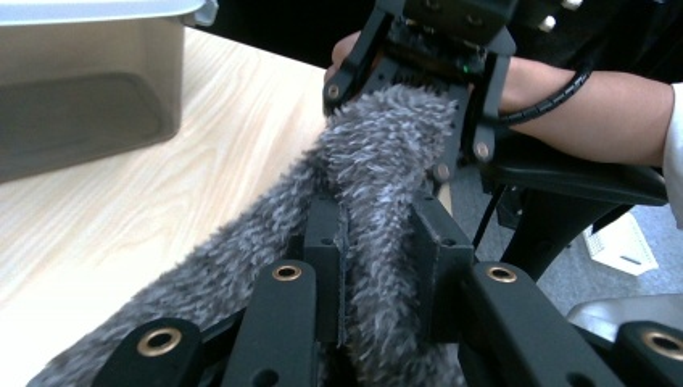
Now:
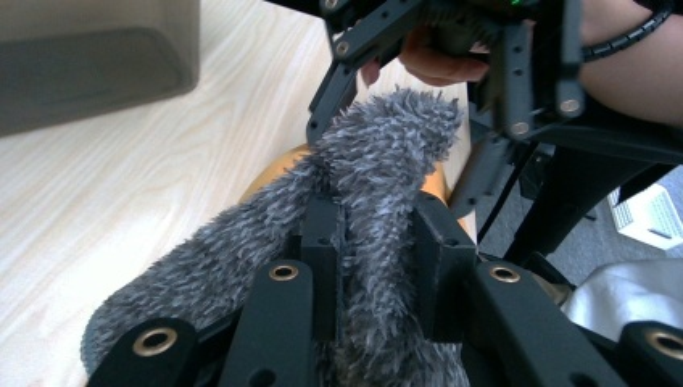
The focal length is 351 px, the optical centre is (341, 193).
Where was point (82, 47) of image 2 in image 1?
[61, 102]
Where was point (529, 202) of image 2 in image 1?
[507, 231]
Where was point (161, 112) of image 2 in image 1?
[141, 160]
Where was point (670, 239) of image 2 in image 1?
[640, 265]
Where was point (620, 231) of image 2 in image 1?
[594, 257]
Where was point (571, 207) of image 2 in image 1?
[547, 243]
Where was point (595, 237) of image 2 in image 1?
[570, 265]
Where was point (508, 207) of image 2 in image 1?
[487, 236]
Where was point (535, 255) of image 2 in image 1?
hidden
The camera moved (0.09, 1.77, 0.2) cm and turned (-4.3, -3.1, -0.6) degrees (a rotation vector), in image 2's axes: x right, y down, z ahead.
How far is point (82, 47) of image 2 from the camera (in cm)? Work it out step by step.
In image 1: (61, 102)
Lens distortion: small
Without the rotation = (61, 102) rotated by (4.3, 3.1, 0.6) degrees = (86, 75)
Parallax in y = 75 - 47 = 28 px
Pixels from centre = 75 - 193 = -118 px
Depth = (focal length × move down - pixels from centre × move ahead) / parallax = (351 × 1.77 - (-118) × 0.2) / 28 = (621.27 - (-23.6)) / 28 = 644.87 / 28 = 23.0 cm
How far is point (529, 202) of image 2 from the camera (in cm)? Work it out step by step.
In image 1: (507, 231)
Lens distortion: small
Without the rotation = (507, 231) rotated by (4.3, 3.1, 0.6) degrees = (530, 207)
Parallax in y = 207 - 202 = 5 px, too small to triangulate
Estimated depth ≈ 130.0 cm
